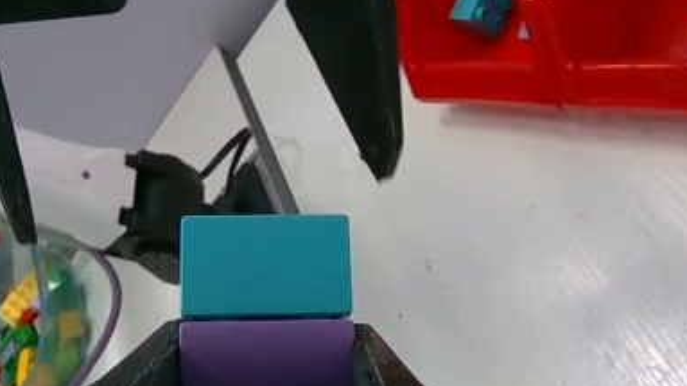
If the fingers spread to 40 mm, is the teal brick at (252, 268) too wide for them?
no
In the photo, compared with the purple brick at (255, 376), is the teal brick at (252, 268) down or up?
up
